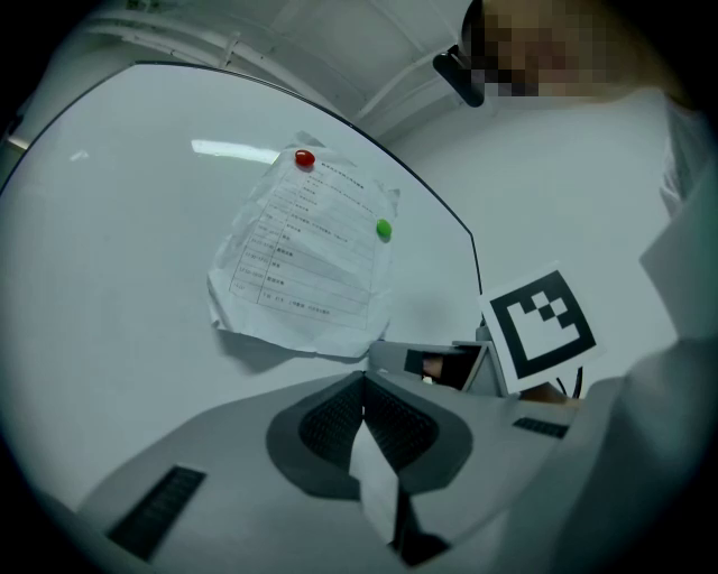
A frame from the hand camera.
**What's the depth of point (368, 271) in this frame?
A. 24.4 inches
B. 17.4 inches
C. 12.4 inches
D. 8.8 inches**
D. 8.8 inches

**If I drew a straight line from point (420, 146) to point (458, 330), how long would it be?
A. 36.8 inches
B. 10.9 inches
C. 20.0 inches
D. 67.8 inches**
D. 67.8 inches

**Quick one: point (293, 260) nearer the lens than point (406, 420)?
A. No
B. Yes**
A. No

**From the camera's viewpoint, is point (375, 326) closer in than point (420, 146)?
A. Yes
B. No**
A. Yes

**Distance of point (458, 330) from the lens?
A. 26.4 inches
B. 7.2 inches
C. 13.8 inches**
C. 13.8 inches

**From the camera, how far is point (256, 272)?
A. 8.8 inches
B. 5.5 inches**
B. 5.5 inches

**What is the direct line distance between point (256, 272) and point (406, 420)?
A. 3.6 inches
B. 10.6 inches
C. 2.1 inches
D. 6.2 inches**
D. 6.2 inches

